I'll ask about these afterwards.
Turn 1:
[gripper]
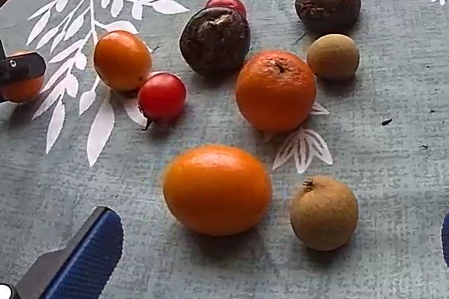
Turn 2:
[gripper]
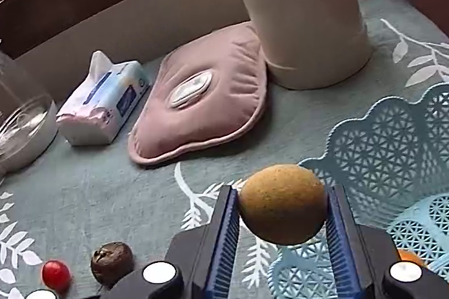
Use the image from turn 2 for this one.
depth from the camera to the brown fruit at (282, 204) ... 11 centimetres
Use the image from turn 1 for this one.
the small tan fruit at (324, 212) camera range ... 14 centimetres
